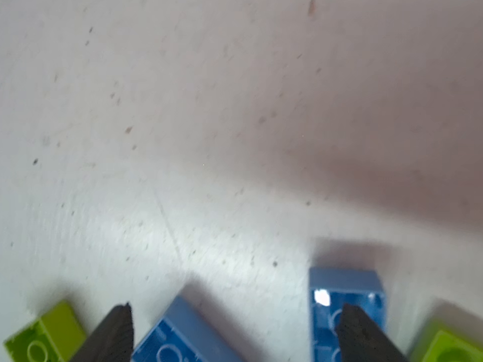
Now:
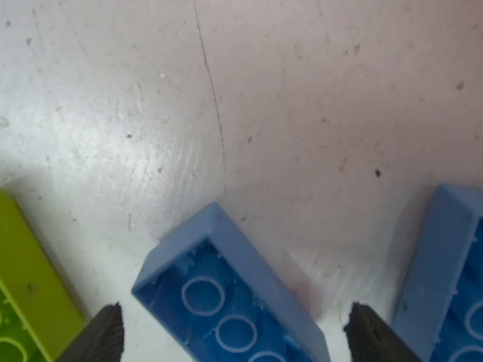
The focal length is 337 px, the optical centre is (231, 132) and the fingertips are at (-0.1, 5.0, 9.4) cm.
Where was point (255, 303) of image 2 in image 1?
out of view
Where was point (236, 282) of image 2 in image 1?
[189, 348]
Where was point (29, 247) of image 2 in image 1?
[78, 336]
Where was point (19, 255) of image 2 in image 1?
[72, 341]
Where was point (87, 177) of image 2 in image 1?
[107, 287]
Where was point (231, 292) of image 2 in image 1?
[186, 355]
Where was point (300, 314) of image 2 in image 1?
out of view
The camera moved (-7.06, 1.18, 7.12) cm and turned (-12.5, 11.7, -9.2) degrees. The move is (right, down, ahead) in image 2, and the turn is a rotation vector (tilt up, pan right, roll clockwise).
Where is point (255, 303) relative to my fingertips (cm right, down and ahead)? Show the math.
Same point in image 1: out of view, so can't triangulate
Estimated depth ≈ 10.9 cm
Right of the camera ≈ 0.8 cm
Down from the camera ≈ 5.2 cm
From the fingertips = (right, down, depth) - fingertips = (0.8, 5.2, 10.9) - (-0.1, 5.0, 9.4) = (0.9, 0.2, 1.5) cm
Between the fingers? maybe
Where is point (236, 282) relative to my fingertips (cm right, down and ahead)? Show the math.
Same point in image 1: (189, 348)
Lens distortion: small
Without the rotation = (189, 348) rotated by (12.5, -11.7, 9.2) degrees = (97, 250)
Shift in x = 97 - 236 = -139 px
Pixels from centre = 97 - 231 = -134 px
Depth = (focal length * move right - pixels from centre * move ahead) / shift = (337 * (-7.06) - (-134) * 7.12) / (-139) = (-2379.22 - (-954.08)) / (-139) = -1425.14 / (-139) = 10.3 cm
Right of the camera ≈ 0.2 cm
Down from the camera ≈ 4.3 cm
From the fingertips = (right, down, depth) - fingertips = (0.2, 4.3, 10.3) - (-0.1, 5.0, 9.4) = (0.3, -0.7, 0.9) cm
Between the fingers? maybe
